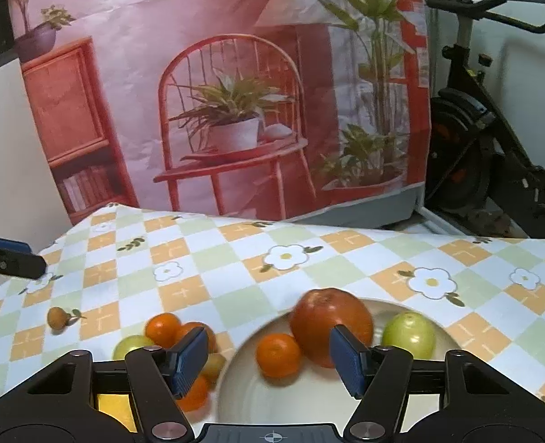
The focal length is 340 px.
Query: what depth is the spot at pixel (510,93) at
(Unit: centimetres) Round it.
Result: About 105 cm.
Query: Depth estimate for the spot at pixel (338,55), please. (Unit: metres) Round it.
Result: About 0.92 m.
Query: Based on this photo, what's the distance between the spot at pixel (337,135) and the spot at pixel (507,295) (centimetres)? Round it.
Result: About 82 cm.
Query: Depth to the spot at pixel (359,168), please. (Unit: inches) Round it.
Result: About 44 in.
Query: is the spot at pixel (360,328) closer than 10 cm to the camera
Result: No.
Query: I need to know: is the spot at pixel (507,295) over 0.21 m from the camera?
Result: Yes.
